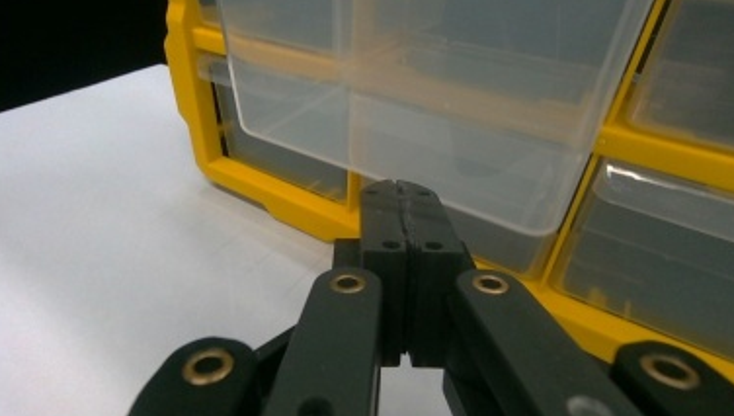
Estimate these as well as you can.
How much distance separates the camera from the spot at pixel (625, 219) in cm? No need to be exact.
19
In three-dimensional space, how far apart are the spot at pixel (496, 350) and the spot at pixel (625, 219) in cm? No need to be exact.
16
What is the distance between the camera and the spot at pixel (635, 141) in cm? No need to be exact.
17
